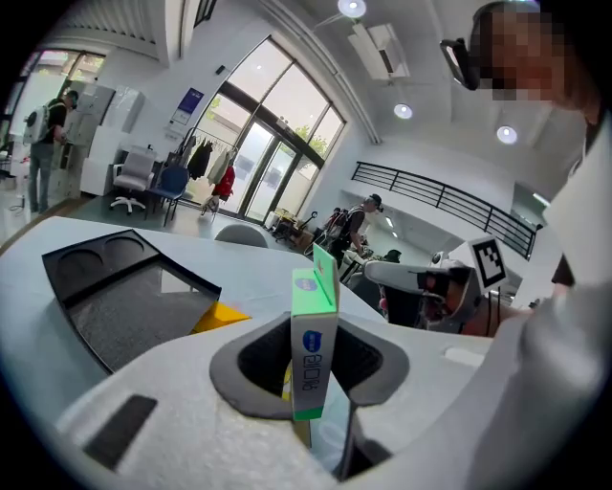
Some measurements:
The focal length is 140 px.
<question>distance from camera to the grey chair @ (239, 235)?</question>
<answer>65.7 cm</answer>
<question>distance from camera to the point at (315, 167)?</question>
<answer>434.8 cm</answer>
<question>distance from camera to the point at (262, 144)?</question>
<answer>305.5 cm</answer>
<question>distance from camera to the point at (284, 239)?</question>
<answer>396.8 cm</answer>
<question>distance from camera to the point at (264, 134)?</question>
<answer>295.9 cm</answer>
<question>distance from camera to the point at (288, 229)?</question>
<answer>370.4 cm</answer>
